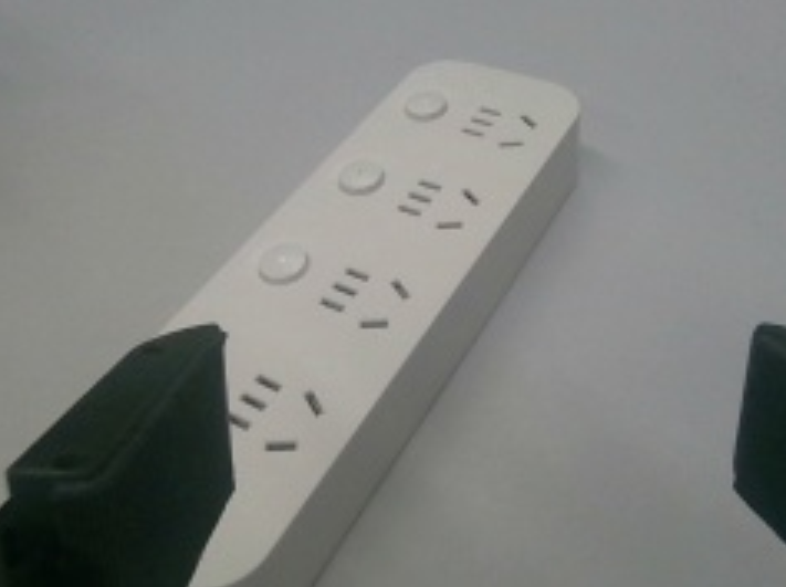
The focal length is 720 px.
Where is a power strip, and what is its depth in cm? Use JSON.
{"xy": [353, 296], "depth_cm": 20.2}
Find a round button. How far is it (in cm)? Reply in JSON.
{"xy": [283, 263], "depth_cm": 21.1}
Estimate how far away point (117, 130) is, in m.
0.321
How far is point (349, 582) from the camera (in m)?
0.183
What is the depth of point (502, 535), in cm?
18.8
